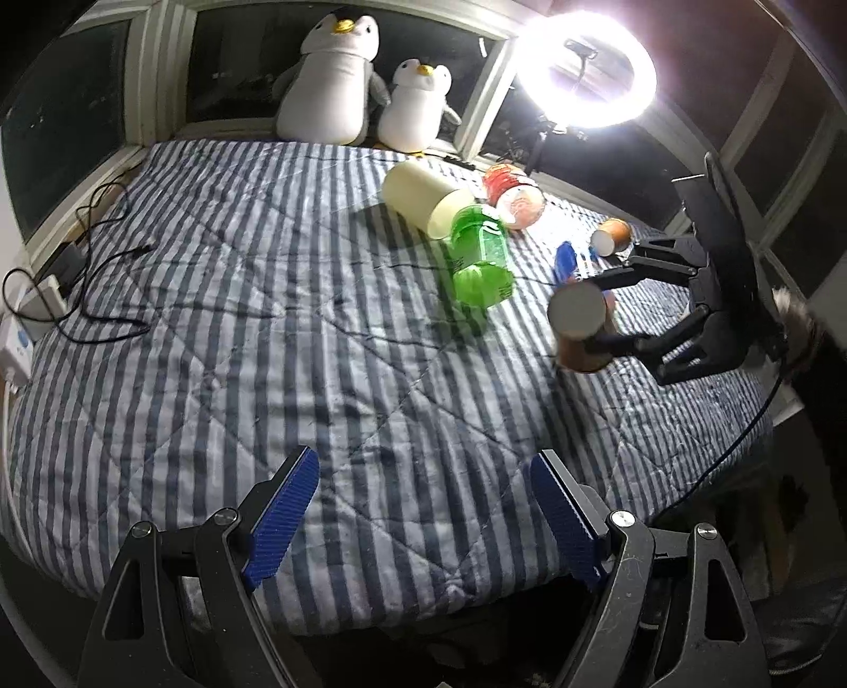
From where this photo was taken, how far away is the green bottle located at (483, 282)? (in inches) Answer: Looks like 12.3 in.
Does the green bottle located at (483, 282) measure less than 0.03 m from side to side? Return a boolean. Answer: false
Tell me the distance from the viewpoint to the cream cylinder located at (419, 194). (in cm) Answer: Roughly 34.9 cm from the viewpoint.
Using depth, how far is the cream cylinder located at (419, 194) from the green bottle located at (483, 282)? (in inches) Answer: My estimate is 5.5 in.
